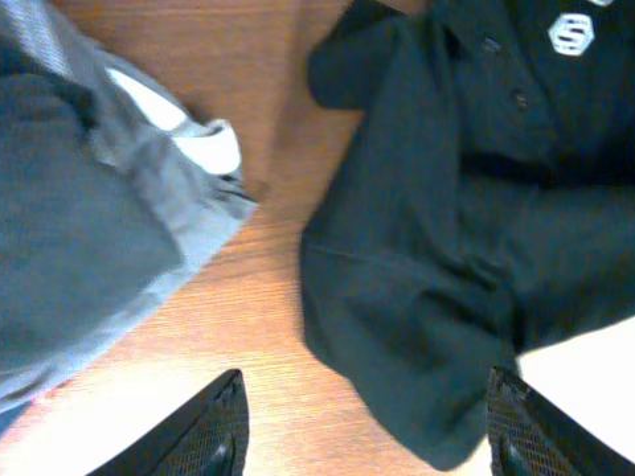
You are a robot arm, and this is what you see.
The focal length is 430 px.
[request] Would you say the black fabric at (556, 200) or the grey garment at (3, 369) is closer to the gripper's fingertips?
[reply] grey garment
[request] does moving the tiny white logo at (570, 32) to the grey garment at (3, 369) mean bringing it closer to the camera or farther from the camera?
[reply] closer
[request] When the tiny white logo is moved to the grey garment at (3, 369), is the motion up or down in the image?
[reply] down
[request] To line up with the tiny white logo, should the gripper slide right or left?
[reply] right
